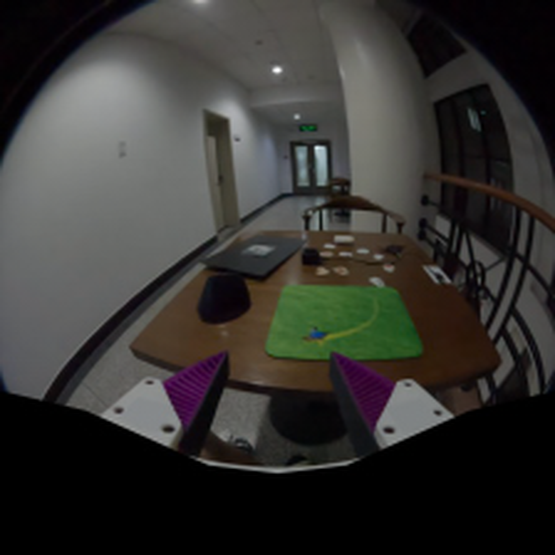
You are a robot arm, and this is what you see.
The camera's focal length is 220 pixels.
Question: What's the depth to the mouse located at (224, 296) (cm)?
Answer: Looks like 39.8 cm.

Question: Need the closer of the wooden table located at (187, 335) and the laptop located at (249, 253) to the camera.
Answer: It's the wooden table.

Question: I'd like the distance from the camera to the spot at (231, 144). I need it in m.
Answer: About 3.169 m.

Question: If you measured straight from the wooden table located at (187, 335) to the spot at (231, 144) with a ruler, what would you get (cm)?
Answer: About 372.8 cm.

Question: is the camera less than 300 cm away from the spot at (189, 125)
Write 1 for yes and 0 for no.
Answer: 1

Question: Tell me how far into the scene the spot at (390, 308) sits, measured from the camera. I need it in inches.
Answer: Around 15.0 in.

